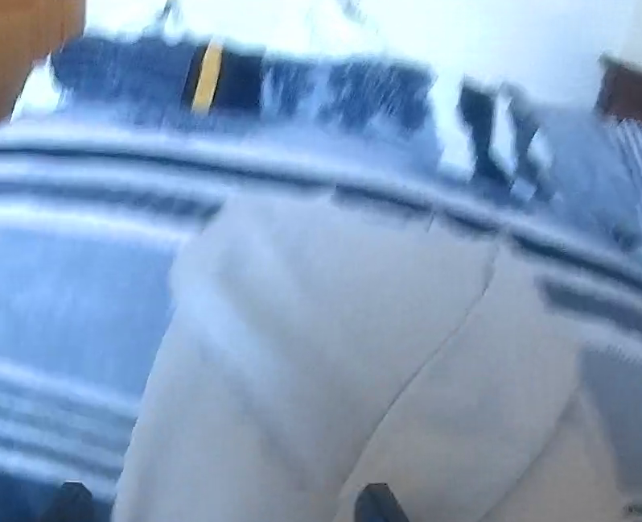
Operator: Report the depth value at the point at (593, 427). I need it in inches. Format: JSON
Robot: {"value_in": 18.0}
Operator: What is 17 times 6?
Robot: 17 times 6 is 102.
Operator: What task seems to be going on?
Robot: Probably handling or folding laundry.
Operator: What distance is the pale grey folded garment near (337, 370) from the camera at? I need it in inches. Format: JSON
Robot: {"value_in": 16.6}
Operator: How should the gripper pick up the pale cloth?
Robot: Pinch a raised fold or edge gently and lift slowly so it doesn't bunch up or drag the striped fabric beneath.
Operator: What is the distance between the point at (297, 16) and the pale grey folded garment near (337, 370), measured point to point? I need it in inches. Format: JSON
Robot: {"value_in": 45.8}
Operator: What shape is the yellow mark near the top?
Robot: It is a narrow, slightly slanted strip.
